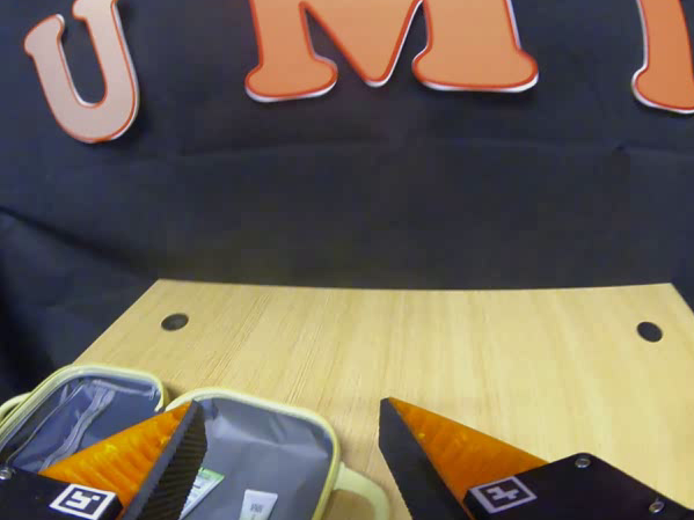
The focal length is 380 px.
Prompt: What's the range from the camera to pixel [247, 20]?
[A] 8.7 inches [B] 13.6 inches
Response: B

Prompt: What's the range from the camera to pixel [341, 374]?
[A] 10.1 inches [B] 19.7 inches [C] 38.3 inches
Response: B

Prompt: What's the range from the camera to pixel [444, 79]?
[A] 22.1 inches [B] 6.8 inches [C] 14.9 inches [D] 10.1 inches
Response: C

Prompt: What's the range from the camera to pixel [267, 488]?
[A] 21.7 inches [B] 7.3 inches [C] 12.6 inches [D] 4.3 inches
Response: C

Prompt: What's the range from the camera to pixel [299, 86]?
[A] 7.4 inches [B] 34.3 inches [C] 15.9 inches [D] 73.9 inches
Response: C

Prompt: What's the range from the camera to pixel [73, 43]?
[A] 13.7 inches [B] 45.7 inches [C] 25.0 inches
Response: A

